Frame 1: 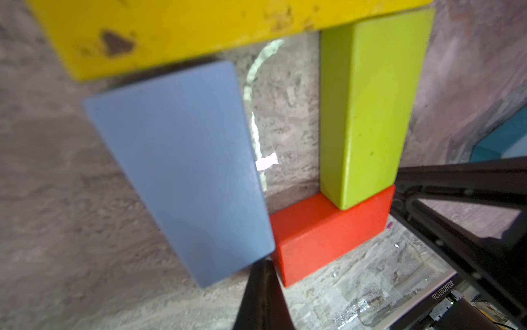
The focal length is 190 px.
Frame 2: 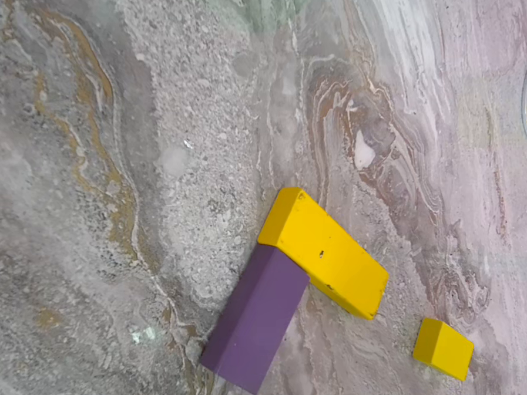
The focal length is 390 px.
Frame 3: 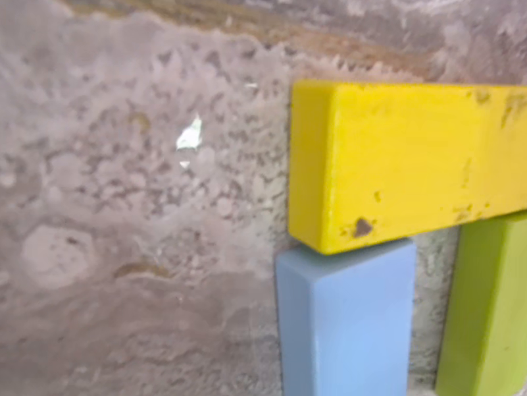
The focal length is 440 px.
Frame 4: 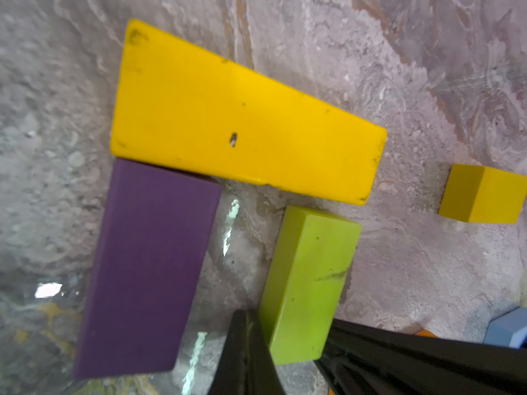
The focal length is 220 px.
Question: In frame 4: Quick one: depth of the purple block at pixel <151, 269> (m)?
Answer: 0.061 meters.

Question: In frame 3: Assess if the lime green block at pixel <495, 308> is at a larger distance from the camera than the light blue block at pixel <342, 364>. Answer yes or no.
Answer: yes

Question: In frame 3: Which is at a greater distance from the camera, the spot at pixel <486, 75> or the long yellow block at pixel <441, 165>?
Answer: The spot at pixel <486, 75> is the more distant one.

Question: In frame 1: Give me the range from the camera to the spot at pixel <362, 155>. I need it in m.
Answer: 0.068 meters or so.

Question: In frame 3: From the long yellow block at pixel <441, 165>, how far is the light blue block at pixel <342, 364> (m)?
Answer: ~0.045 meters

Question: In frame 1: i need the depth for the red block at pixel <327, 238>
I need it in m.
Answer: Maybe 0.082 meters.

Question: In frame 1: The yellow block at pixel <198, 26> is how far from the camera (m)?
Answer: Close to 0.035 meters.

